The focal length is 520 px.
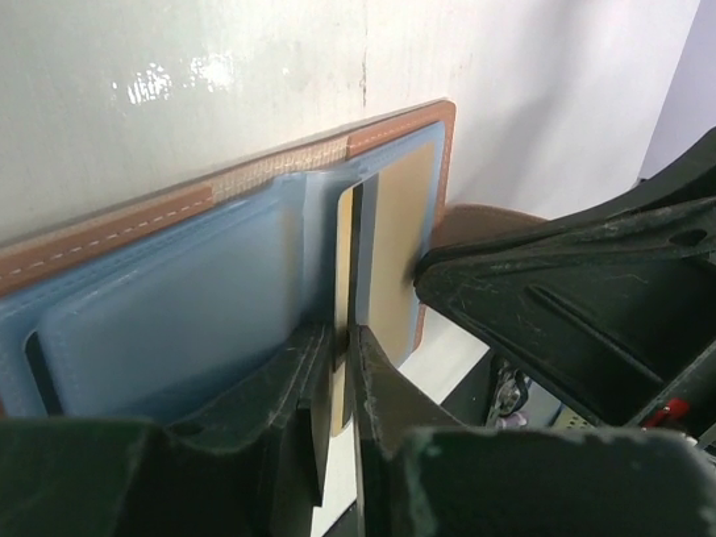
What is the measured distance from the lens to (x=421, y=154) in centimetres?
15.8

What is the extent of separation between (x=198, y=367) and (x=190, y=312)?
15 millimetres

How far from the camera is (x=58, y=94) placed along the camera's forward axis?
7.6 centimetres

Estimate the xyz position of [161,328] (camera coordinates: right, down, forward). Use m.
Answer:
(-0.038, 0.011, 0.098)

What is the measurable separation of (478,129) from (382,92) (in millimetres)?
69

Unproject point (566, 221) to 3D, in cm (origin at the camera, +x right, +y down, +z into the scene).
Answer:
(7.1, -1.6, 17.6)

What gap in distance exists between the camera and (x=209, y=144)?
101mm

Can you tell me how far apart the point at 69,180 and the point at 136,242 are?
0.01 metres

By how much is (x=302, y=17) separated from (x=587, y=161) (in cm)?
30.3

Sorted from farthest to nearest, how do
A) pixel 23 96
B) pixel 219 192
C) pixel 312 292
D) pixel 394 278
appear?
pixel 394 278 > pixel 312 292 > pixel 219 192 > pixel 23 96

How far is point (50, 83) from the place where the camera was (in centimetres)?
7.5

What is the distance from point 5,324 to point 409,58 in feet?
0.38

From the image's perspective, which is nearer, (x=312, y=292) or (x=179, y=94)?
(x=179, y=94)

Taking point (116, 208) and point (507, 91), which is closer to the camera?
point (116, 208)

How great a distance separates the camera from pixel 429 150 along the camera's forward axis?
0.528 feet

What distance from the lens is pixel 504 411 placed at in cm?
42.0

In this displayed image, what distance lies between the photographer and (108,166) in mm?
86

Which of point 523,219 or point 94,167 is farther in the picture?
point 523,219

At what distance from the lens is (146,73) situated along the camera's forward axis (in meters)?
0.09

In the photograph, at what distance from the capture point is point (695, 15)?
1.672 ft

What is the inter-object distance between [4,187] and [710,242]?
0.539 feet

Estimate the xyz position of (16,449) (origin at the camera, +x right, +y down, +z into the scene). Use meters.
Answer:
(-0.022, 0.012, 0.033)

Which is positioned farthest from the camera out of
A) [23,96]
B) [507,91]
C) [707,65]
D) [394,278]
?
[707,65]
